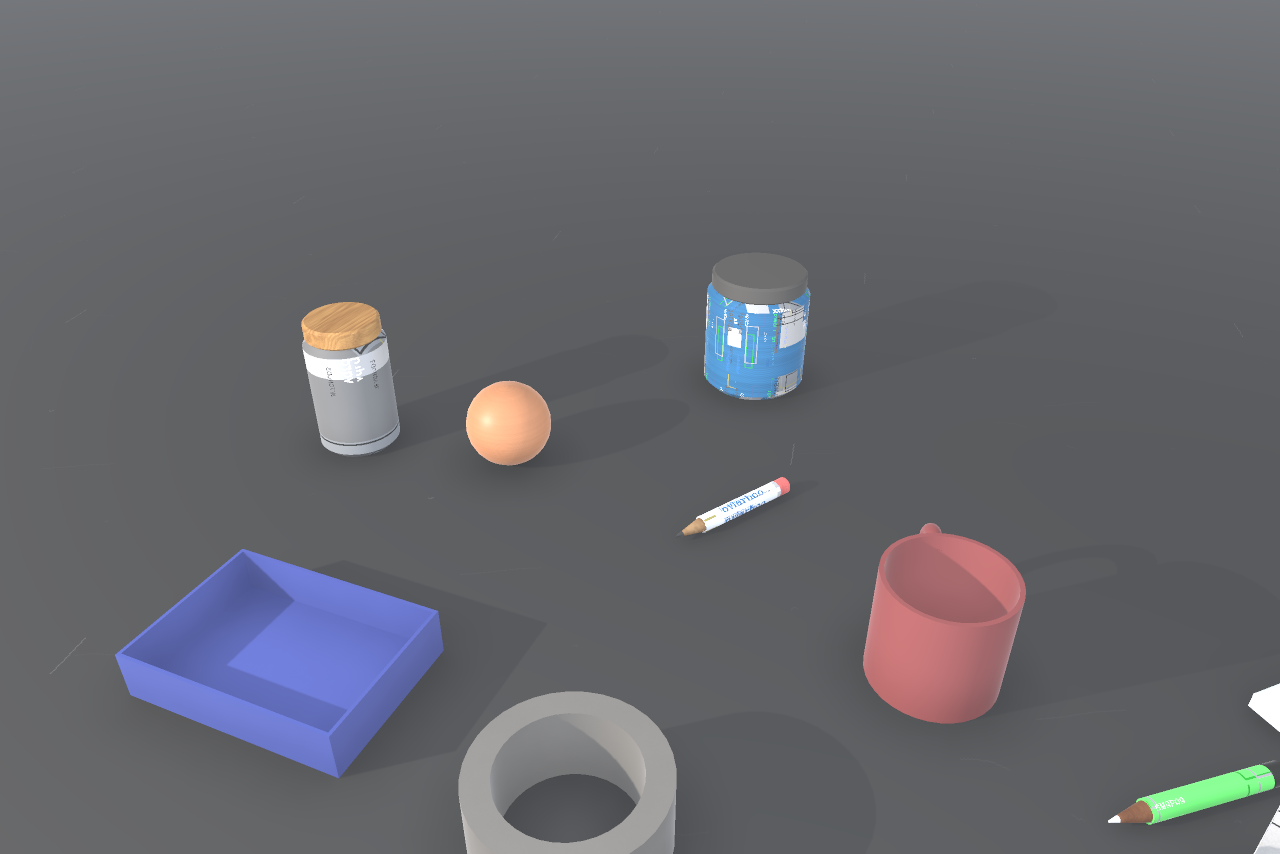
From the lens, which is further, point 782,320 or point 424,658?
point 782,320

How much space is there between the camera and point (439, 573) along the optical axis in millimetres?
680

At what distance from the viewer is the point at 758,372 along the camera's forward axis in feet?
2.812

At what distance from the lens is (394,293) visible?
3.504ft

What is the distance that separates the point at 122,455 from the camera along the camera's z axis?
80.2 centimetres

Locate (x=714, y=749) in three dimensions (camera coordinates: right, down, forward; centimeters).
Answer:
(4.2, 18.1, 55.4)

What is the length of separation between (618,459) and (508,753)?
1.082 ft

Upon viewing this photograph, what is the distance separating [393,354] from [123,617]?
1.234 feet

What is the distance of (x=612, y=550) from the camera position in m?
0.702

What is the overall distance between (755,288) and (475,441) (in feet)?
0.862

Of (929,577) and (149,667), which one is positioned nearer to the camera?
(149,667)

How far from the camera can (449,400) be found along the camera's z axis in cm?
87.7

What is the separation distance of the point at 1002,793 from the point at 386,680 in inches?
13.53

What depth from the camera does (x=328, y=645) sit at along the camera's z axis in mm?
618

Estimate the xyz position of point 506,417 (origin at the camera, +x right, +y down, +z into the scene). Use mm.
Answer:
(-101, -7, 749)

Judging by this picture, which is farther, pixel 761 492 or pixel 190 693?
pixel 761 492

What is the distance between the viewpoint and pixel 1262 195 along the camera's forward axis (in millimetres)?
1341

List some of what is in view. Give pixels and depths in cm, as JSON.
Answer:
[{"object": "jar", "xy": [756, 325], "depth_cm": 83.3}, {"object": "ball", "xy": [508, 423], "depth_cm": 74.9}]
